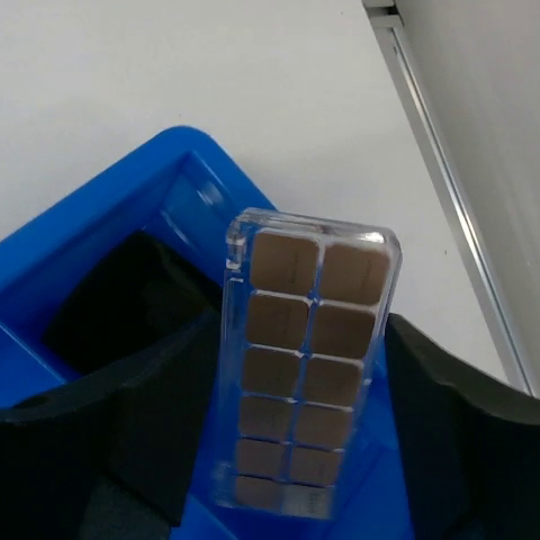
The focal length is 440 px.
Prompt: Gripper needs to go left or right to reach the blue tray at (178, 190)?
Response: Left.

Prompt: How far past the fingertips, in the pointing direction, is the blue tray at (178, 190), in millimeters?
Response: 59 mm.

